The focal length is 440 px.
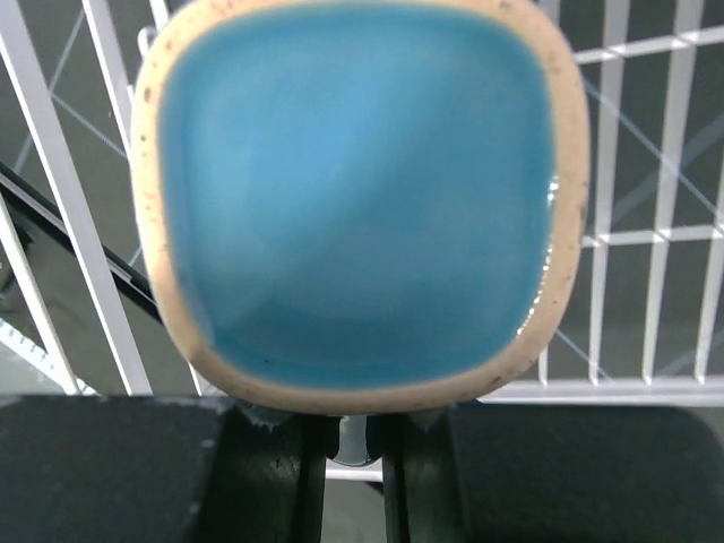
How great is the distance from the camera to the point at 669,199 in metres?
0.244

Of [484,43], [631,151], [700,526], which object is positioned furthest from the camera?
[631,151]

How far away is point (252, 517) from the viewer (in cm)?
4.4

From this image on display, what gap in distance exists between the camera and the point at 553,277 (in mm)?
66

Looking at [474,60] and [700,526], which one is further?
[474,60]

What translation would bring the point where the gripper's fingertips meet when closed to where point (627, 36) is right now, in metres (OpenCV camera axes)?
(0.135, -0.136, 0.071)

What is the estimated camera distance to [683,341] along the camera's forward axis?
0.271m

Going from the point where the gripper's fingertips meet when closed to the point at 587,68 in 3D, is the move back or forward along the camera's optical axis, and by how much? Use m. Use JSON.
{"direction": "forward", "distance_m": 0.079}

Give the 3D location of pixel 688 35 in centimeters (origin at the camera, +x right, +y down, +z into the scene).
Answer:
(15.9, -11.5, 21.5)

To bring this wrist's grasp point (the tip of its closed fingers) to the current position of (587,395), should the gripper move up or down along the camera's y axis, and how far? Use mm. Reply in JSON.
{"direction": "down", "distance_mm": 49}

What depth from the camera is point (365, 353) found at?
0.070m

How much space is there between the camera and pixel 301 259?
6.8 centimetres

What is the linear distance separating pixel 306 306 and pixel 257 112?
0.030 m

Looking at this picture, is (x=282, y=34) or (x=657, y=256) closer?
(x=282, y=34)

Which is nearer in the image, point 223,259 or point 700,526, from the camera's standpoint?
point 700,526

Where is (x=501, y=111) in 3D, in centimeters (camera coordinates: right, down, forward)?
(2.0, -2.3, 6.3)

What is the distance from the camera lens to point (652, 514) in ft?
0.098

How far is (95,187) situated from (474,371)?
12.86 inches

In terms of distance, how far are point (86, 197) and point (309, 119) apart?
0.316 m

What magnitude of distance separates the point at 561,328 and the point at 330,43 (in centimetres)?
26.8

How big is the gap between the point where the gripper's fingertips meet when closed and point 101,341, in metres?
0.299

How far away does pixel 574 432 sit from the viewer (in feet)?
0.109

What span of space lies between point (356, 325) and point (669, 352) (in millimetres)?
286

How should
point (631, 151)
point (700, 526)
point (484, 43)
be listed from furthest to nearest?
1. point (631, 151)
2. point (484, 43)
3. point (700, 526)

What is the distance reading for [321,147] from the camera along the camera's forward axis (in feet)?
0.214

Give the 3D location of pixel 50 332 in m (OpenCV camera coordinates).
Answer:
(-0.259, 0.050, 0.363)

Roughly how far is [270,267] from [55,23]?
31.0 centimetres
